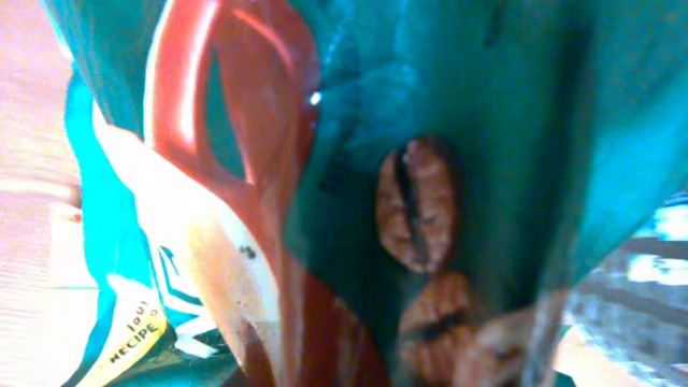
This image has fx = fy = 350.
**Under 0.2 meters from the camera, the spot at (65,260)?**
nope

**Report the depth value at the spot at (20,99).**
0.315 meters

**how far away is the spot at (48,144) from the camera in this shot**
0.314 meters

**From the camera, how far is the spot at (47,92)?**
0.317 meters

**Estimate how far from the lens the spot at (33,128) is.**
0.315 meters

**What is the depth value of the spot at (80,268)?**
0.308 meters

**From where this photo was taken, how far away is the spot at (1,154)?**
0.312 meters

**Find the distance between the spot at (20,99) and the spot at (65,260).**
0.153 meters

